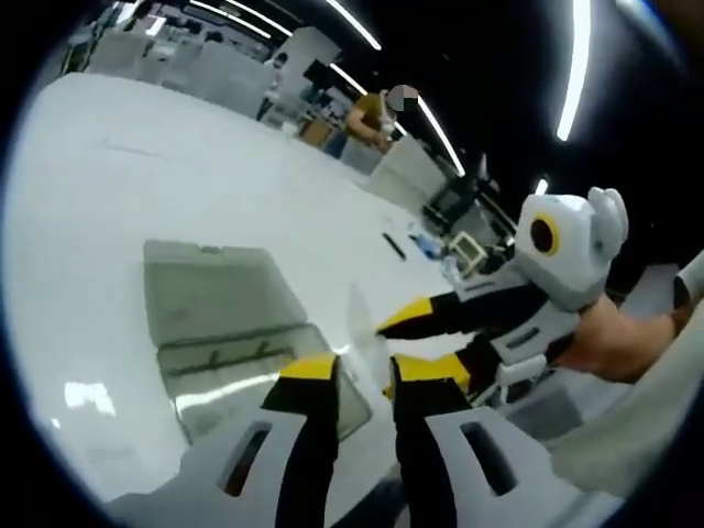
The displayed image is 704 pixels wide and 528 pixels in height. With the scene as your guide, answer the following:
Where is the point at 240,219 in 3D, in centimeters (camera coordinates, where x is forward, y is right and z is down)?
(34.3, -20.0, -5.9)

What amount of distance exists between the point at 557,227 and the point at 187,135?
673mm

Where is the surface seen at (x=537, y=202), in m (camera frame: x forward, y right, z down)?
(0.120, 0.115, -0.035)

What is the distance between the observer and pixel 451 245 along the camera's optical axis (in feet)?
4.094

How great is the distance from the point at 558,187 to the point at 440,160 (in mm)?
2581

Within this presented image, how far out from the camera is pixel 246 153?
1.791 feet

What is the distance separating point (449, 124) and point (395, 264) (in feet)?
15.232

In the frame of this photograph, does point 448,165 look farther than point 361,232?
Yes

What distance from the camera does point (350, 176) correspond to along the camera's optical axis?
1195mm

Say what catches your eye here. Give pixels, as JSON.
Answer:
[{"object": "sheet", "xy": [363, 319]}]

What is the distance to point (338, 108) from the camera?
3.606 meters

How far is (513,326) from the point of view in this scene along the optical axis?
12.8 cm

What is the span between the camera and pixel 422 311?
165mm

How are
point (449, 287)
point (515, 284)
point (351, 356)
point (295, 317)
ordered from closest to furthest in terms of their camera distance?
1. point (515, 284)
2. point (295, 317)
3. point (351, 356)
4. point (449, 287)

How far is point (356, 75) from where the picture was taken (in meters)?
3.388

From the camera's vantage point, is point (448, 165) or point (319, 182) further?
point (448, 165)

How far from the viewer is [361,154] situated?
148.8 cm

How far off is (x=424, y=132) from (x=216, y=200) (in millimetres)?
4941
